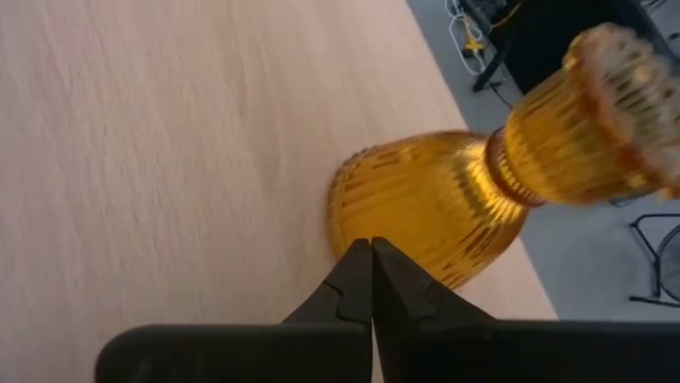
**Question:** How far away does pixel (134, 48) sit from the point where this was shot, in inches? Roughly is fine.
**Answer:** 5 in

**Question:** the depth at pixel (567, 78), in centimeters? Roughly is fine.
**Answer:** 7 cm

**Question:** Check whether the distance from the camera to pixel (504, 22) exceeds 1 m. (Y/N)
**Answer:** Y

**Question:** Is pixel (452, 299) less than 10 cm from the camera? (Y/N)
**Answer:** Y

